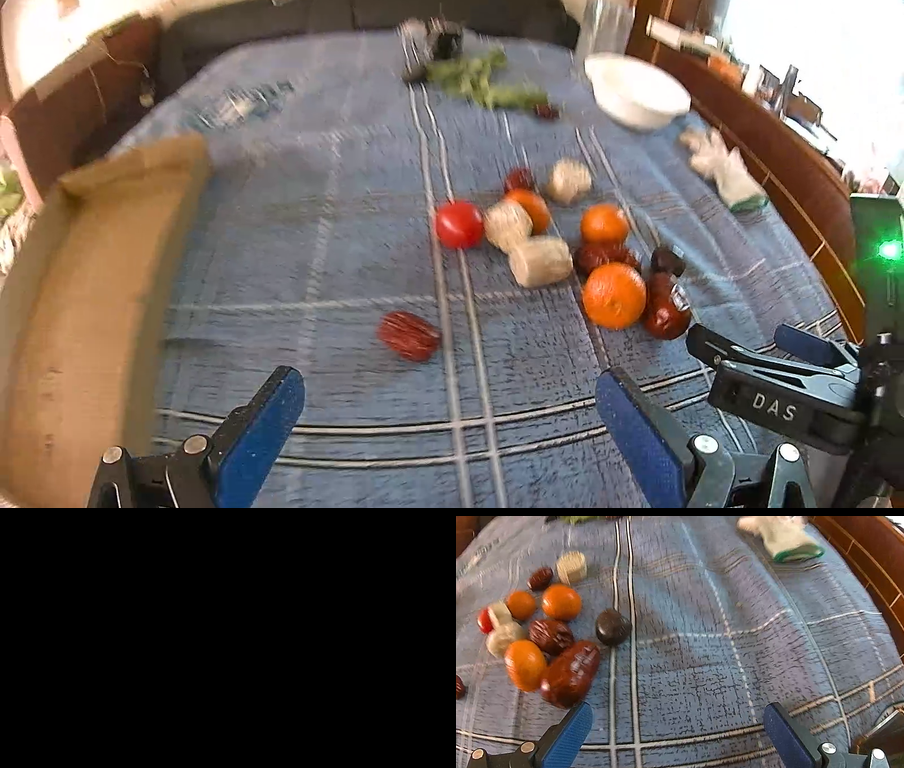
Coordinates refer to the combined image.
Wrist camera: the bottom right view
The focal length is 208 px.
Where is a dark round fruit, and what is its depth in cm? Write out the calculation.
Pixel: (612, 627)
Edge pixels: (600, 642), (621, 615)
Size in the image = sqrt((621 - 600)^2 + (642 - 615)^2) = 34 px
Real size: about 2.3 cm
Distance = focal length * real size / size in the image = 208 * 2.3 / 34 = 14.1 cm
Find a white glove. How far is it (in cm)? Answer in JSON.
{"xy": [779, 528], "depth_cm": 20.3}
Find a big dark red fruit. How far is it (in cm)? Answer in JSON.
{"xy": [571, 673], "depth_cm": 10.8}
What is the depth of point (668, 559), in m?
0.191
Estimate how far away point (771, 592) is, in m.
0.152
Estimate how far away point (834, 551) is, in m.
0.212
